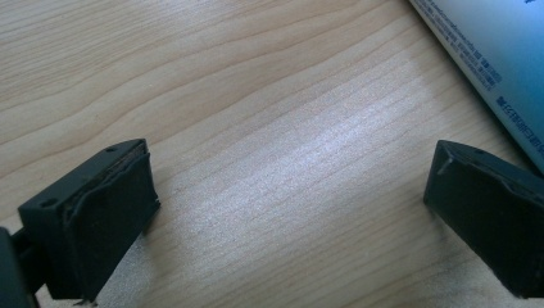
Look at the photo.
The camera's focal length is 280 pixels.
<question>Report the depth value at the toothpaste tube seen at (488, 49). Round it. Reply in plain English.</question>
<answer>The toothpaste tube seen at (488, 49) appears at a camera distance of 10cm.</answer>
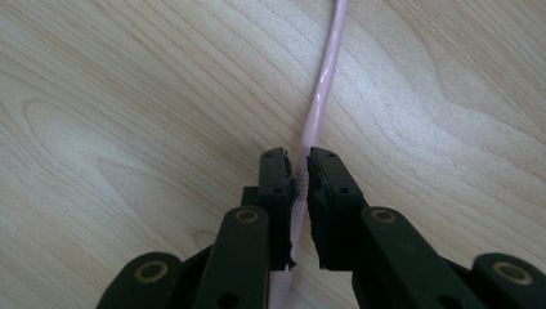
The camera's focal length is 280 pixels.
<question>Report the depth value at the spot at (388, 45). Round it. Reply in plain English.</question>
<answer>The spot at (388, 45) appears at a camera distance of 12cm.</answer>
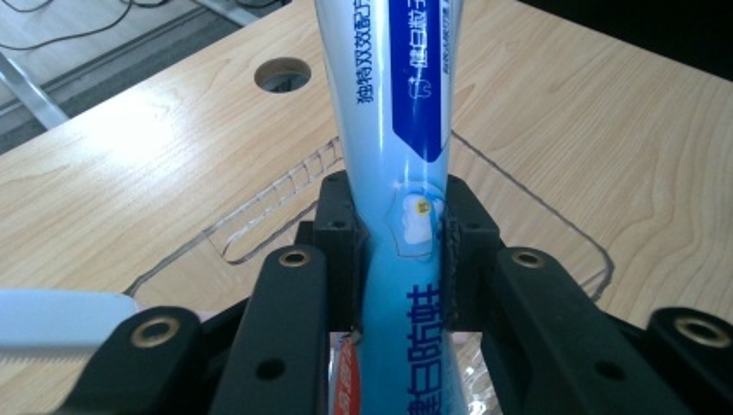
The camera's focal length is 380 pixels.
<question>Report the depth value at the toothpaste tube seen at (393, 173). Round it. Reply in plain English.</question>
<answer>The toothpaste tube seen at (393, 173) appears at a camera distance of 9cm.</answer>
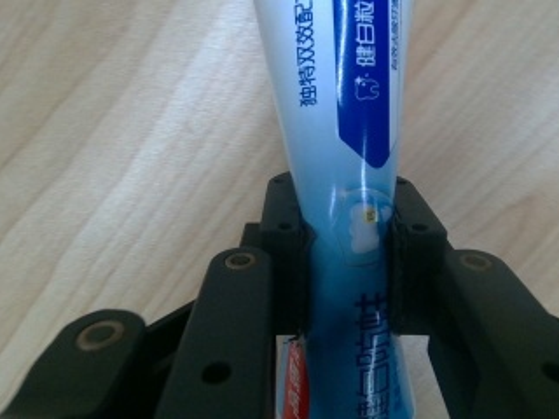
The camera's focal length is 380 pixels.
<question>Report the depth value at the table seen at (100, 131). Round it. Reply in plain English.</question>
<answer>The table seen at (100, 131) appears at a camera distance of 12cm.</answer>
